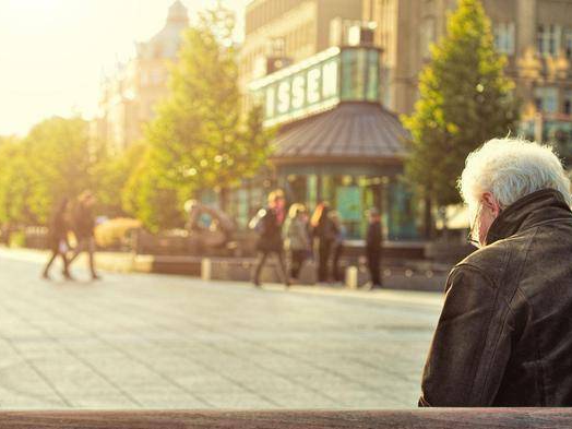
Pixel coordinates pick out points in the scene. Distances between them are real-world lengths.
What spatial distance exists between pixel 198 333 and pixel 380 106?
134 ft

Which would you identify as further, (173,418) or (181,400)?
(181,400)

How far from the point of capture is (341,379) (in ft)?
35.5

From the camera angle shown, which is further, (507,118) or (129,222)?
(129,222)

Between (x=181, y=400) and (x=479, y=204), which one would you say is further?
(x=181, y=400)

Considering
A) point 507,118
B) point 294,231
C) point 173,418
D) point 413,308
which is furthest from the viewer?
point 507,118

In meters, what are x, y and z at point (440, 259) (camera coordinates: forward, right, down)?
(32.76, 3.56, 1.03)

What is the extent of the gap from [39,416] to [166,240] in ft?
112

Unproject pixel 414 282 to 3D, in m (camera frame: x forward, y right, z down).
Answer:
(27.83, 2.51, 1.32)

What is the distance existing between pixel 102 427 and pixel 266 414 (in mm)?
320

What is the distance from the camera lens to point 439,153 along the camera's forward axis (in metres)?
36.3

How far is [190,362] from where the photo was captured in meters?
11.8

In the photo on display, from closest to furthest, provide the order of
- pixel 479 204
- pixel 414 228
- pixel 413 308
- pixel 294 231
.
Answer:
1. pixel 479 204
2. pixel 413 308
3. pixel 294 231
4. pixel 414 228

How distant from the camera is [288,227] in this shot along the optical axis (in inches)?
1112

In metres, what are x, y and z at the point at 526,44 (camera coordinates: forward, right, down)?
(76.57, 12.96, -9.17)

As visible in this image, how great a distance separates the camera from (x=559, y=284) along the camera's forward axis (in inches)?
137

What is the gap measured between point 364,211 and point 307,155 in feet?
9.60

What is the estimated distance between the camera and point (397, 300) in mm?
22882

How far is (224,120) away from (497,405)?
39.3 metres

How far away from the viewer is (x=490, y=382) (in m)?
3.46

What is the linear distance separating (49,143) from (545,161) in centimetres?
6769

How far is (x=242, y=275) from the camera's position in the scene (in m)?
30.0

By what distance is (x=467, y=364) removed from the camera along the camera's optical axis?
11.4 ft
